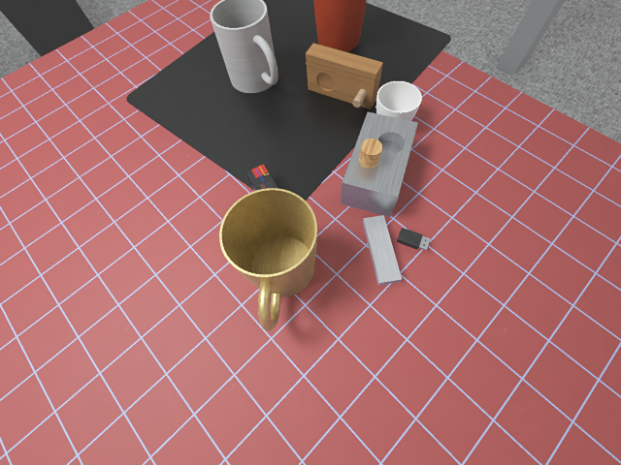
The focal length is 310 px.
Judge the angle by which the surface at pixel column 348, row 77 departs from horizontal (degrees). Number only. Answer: 90
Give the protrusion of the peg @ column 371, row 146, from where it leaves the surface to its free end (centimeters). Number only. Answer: 2.2
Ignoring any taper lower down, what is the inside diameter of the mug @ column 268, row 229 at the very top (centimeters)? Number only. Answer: 7.9
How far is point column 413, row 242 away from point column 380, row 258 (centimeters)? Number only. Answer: 4.1
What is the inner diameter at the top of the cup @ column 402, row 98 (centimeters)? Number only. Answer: 5.1
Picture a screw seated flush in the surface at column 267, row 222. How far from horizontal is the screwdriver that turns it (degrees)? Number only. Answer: 4
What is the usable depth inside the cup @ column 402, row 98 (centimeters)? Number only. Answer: 4.0
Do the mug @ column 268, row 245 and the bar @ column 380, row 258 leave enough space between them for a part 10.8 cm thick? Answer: No
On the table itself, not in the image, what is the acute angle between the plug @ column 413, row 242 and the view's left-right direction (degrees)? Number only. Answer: 24
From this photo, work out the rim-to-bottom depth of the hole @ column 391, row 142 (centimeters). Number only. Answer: 1.4
